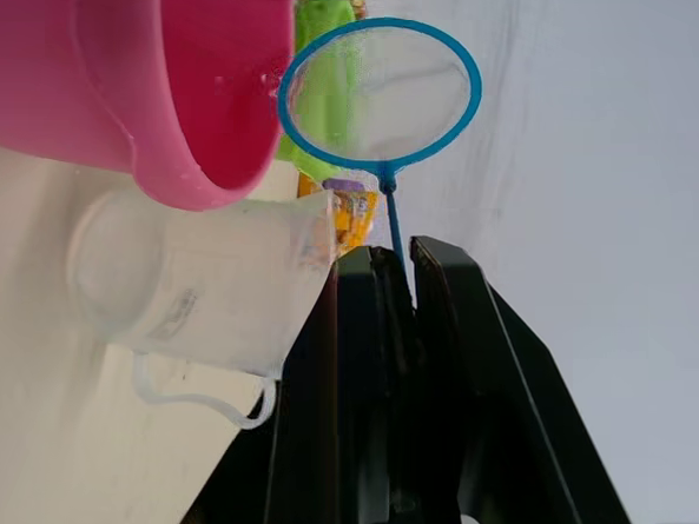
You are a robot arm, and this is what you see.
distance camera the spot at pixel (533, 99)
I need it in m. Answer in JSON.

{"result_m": 0.641}

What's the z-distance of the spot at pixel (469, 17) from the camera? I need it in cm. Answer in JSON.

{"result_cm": 63.1}

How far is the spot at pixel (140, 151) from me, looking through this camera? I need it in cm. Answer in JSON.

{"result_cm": 12.3}

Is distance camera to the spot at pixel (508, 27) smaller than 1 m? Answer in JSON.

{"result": true}

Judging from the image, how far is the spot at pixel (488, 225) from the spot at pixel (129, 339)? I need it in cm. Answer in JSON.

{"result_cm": 57.9}

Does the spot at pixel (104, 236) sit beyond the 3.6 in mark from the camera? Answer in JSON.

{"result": true}

